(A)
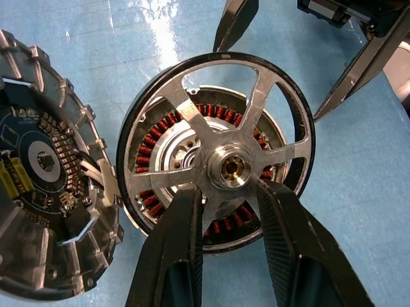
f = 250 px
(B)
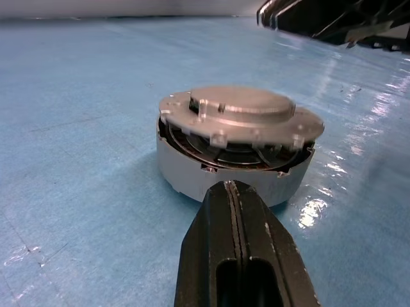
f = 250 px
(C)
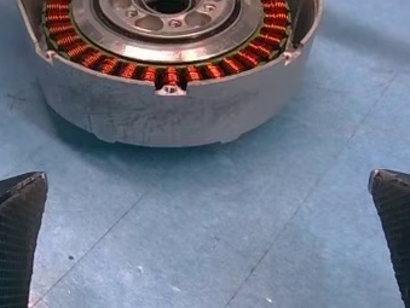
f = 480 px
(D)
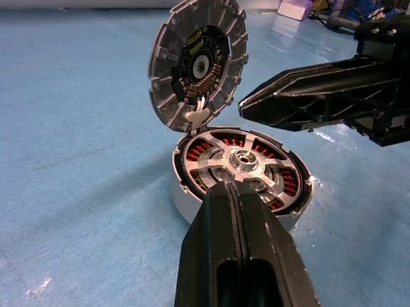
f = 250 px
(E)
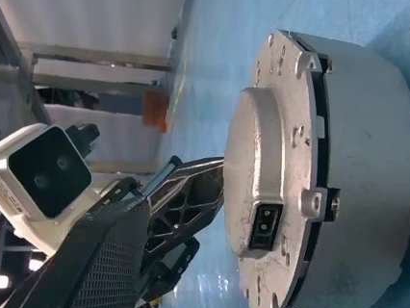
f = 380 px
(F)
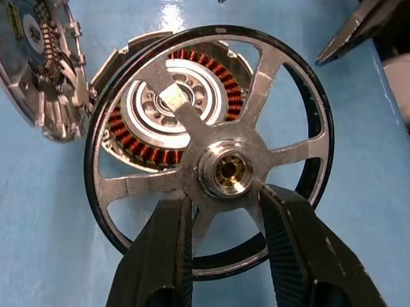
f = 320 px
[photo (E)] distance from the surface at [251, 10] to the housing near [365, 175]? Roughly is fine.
25 cm

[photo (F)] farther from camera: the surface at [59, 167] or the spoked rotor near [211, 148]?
The surface at [59, 167]

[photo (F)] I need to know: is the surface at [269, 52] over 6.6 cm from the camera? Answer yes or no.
Yes

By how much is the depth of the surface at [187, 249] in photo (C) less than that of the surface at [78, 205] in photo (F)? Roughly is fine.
5 cm

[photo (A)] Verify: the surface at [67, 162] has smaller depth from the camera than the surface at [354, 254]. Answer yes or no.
Yes

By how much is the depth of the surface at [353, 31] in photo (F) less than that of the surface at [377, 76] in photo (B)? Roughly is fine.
28 cm

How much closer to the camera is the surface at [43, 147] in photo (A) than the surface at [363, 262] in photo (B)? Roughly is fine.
3 cm

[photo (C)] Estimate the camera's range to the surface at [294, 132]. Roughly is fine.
16 cm

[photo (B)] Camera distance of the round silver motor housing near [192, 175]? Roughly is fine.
11 cm

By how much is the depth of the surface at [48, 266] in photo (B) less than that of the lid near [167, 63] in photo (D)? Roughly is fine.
4 cm

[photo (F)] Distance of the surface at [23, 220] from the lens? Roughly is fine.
17 cm

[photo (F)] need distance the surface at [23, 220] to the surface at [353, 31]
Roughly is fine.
21 cm

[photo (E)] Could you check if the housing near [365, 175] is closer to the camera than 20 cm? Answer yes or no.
Yes

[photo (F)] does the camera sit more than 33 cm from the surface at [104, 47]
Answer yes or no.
No

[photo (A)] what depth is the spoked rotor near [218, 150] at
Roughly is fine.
10 cm

